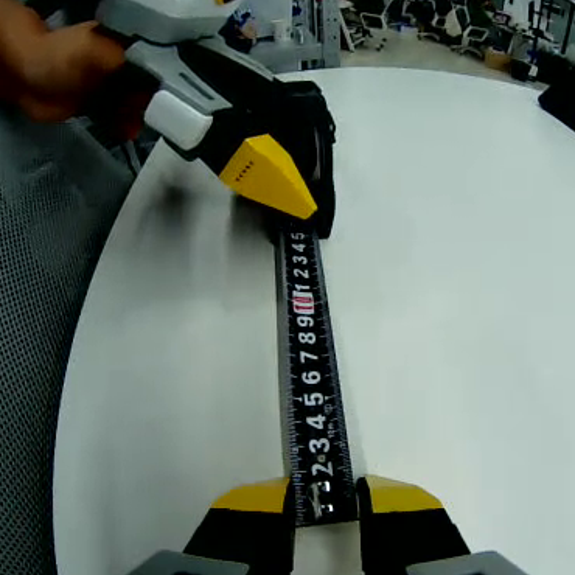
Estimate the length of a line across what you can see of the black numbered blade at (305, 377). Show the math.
Real span ≈ 2.3 cm
Endpoints: (282, 381), (336, 373)
Span in pixels = √((336 − 282)² + (381 − 373)²) = 55 px
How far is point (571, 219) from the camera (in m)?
0.21
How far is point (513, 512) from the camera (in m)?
0.11
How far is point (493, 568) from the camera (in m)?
0.05
